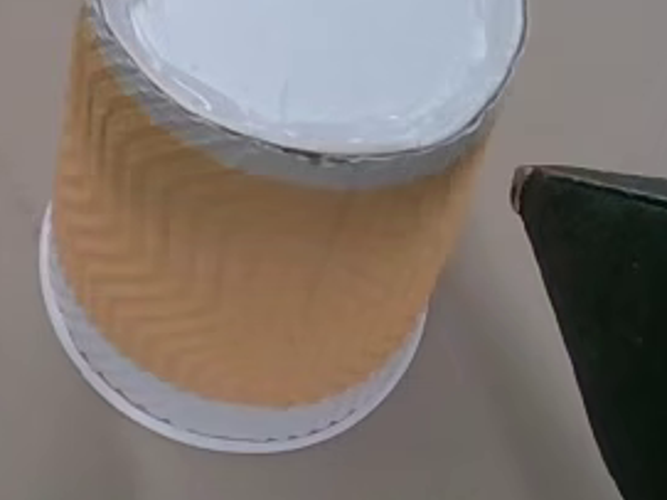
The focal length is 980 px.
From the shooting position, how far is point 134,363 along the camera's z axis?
0.155 meters

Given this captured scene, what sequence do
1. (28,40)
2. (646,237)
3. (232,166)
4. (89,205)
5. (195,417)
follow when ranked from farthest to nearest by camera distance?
(28,40) > (195,417) > (89,205) > (232,166) > (646,237)

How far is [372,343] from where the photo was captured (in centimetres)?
15.1

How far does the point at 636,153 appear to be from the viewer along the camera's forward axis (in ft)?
0.713

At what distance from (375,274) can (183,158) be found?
0.033m

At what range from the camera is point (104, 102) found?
11.3 centimetres

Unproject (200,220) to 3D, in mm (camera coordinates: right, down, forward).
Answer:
(-16, -4, 118)

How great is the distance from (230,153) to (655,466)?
0.050m

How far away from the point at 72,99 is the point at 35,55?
0.275ft

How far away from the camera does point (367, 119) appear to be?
4.28 inches

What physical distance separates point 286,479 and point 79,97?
81mm

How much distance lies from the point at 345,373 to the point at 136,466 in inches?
1.64

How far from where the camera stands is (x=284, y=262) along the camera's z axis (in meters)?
0.122

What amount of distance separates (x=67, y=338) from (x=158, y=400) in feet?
0.072

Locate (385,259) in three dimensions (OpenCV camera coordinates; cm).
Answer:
(0.6, 0.1, 12.8)

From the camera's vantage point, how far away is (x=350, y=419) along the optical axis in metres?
0.176

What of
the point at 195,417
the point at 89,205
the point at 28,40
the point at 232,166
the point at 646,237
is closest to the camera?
the point at 646,237

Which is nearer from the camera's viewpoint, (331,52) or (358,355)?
(331,52)

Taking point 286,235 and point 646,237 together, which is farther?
point 286,235

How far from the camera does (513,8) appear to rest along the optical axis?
12.1 cm

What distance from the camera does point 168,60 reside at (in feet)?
0.349

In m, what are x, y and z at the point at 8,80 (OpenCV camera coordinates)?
(-0.068, -0.035, 0.195)
